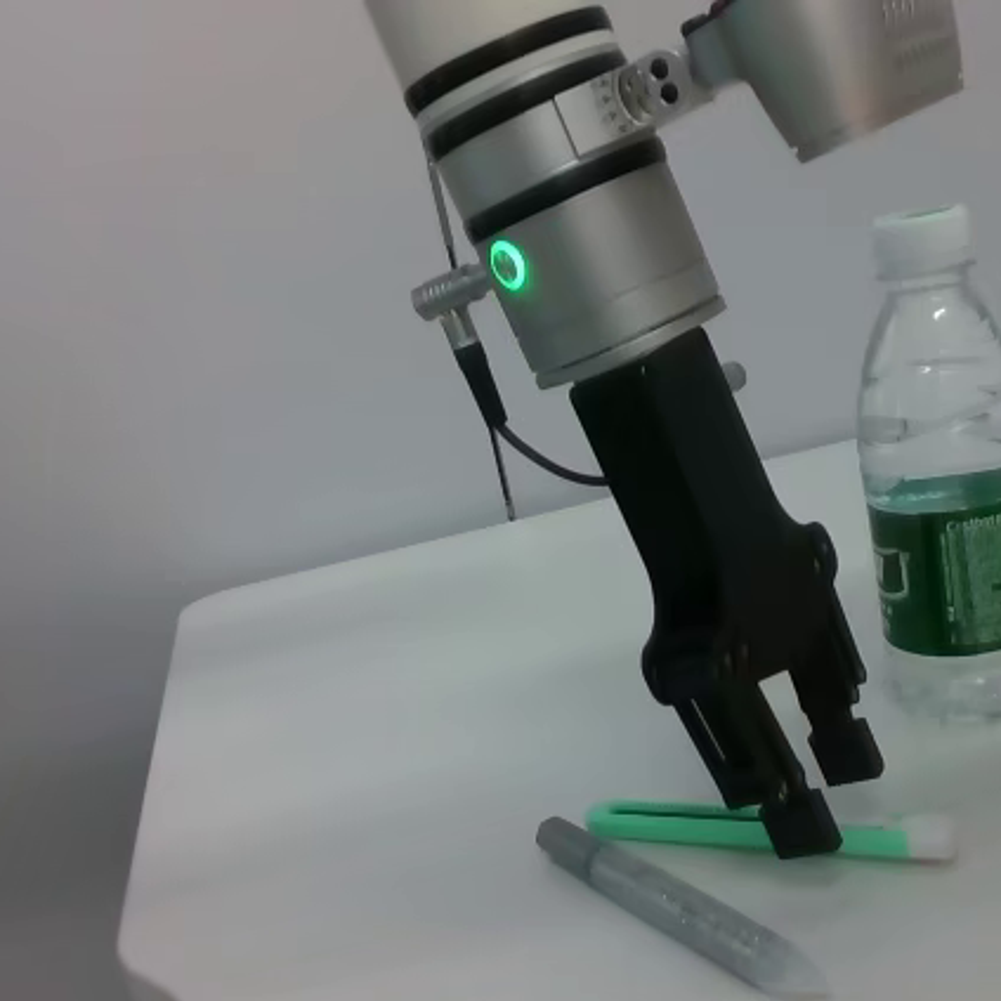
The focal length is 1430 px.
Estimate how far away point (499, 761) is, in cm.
55.0
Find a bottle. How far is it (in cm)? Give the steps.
Pixel: (945, 423)
Endpoints: (923, 214), (973, 719)
Size in the image = √((973 − 923)² + (719 − 214)²) = 507 px
Real size ≈ 17.6 cm
Distance from the camera = focal length × real size ÷ size in the image = 1430 × 17.6 ÷ 507 = 49.6 cm
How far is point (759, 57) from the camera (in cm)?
34.0
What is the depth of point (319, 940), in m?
0.448
